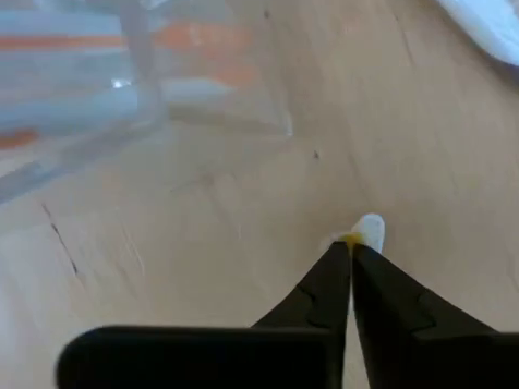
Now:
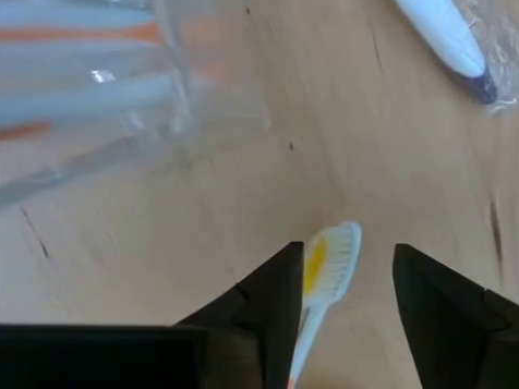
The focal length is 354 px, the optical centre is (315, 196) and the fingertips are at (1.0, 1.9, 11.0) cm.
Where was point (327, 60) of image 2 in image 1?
[352, 59]
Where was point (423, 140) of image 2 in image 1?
[464, 141]
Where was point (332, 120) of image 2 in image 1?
[360, 124]
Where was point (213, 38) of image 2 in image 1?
[231, 42]
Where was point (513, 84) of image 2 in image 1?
out of view
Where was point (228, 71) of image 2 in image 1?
[246, 76]
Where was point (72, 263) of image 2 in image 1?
[100, 280]
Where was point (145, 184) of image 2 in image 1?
[168, 200]
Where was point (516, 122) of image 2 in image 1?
out of view
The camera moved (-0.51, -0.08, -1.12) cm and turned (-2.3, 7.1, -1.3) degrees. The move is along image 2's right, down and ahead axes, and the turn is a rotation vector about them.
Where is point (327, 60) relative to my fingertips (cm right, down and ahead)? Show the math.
In image 1: (352, 59)
Lens distortion: small
With the camera's turn undone = (352, 59) rotated by (2.3, -7.1, 1.3) degrees = (312, 44)
Shift in y = 44 - 60 = -16 px
Pixels from centre = 44 - 196 = -152 px
Depth = (focal length * move down - pixels from centre * move ahead) / shift = (354 * (-0.08) - (-152) * (-1.12)) / (-16) = (-28.32 - 170.24) / (-16) = -198.56 / (-16) = 12.4 cm
Right of the camera = (x - centre x) * depth / focal length = (327 - 315) * 12.4 / 354 = 0.4 cm
Down from the camera = (y - centre y) * depth / focal length = (60 - 196) * 12.4 / 354 = -4.8 cm
From the fingertips = (right, down, depth) - fingertips = (0.4, -4.8, 12.4) - (1.0, 1.9, 11.0) = (-0.6, -6.7, 1.4) cm
Between the fingers? no
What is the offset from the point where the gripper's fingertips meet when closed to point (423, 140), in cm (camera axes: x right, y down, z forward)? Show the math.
In image 1: (464, 141)
Lens distortion: small
With the camera's turn undone = (464, 141) rotated by (2.3, -7.1, 1.3) degrees = (417, 132)
Shift in y = 132 - 140 = -8 px, too small to triangulate
Depth by eye ≈ 12.6 cm
Right of the camera = (x - centre x) * depth / focal length = (423 - 315) * 12.6 / 354 = 3.8 cm
Down from the camera = (y - centre y) * depth / focal length = (140 - 196) * 12.6 / 354 = -2.0 cm
From the fingertips = (right, down, depth) - fingertips = (3.8, -2.0, 12.6) - (1.0, 1.9, 11.0) = (2.8, -3.9, 1.6) cm
Between the fingers? no
